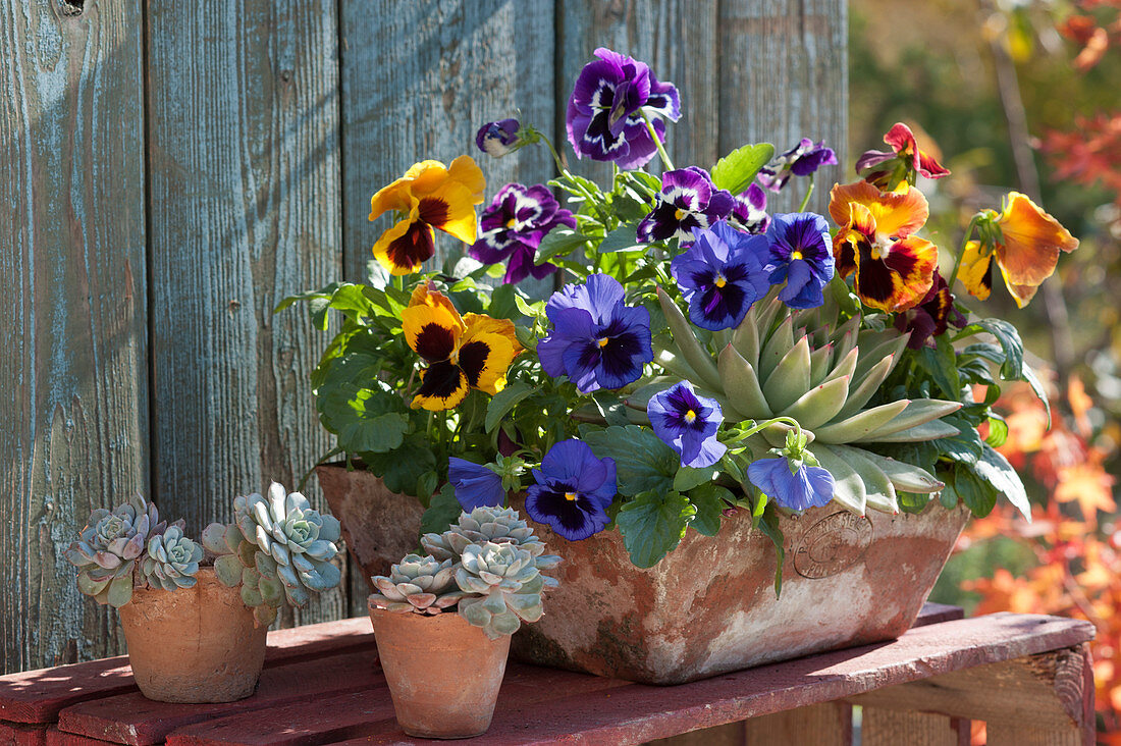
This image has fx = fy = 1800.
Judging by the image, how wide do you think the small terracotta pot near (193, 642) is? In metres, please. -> Around 0.079 metres.
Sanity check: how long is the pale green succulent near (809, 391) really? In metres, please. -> Around 0.176 metres.
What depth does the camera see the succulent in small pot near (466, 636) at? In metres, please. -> Around 0.879 metres.
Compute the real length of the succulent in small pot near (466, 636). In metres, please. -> Around 0.119 metres.
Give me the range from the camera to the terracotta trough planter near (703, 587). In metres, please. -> Around 0.966 metres.
